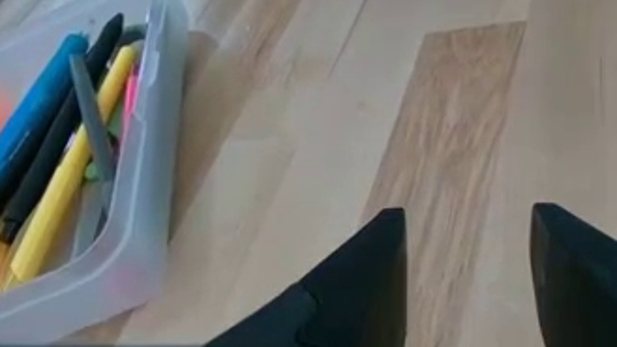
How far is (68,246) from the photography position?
0.958 feet

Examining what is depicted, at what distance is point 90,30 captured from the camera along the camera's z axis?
38.2 cm

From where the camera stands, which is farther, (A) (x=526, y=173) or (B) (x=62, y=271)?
(B) (x=62, y=271)

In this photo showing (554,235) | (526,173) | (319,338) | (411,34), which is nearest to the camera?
(319,338)

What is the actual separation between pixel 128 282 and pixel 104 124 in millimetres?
107

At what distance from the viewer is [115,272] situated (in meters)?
0.23

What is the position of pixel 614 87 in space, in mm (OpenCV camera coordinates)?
(105, -30, 195)

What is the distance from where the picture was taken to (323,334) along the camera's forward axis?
0.212ft

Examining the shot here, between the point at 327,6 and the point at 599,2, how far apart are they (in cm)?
14.5

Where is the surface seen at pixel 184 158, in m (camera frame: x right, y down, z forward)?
(-0.056, -0.008, 0.299)

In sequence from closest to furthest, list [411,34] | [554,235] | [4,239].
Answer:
[554,235]
[411,34]
[4,239]

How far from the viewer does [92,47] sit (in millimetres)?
356

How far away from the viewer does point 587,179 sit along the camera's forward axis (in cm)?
18.0

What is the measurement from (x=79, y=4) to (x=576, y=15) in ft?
0.95

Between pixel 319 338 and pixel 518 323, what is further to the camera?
pixel 518 323

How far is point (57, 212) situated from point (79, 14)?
0.14 m

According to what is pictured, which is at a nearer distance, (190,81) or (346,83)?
(346,83)

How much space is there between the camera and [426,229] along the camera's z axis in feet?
0.66

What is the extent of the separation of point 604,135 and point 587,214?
0.03 meters

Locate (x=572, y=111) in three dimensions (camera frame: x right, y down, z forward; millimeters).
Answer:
(91, -21, 198)

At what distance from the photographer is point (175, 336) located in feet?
0.76

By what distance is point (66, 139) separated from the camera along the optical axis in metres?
0.33

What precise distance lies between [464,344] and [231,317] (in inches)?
3.43
